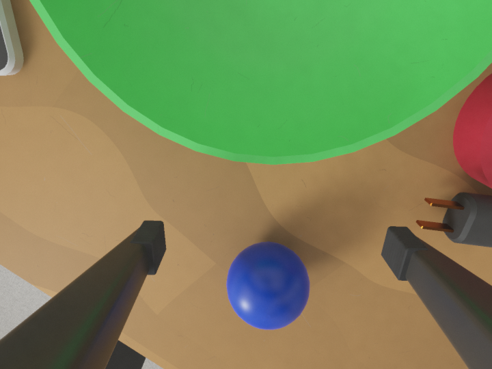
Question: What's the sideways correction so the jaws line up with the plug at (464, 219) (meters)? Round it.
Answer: About 0.09 meters to the right.

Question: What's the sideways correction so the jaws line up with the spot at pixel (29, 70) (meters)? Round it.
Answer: About 0.12 meters to the left.

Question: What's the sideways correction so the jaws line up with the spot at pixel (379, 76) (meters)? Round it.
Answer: About 0.04 meters to the right.

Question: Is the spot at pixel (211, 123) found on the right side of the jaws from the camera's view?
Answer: No.

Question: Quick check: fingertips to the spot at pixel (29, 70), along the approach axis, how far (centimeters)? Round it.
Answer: 4 centimeters or so.

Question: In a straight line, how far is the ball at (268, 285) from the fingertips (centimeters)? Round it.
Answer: My estimate: 2 centimeters.

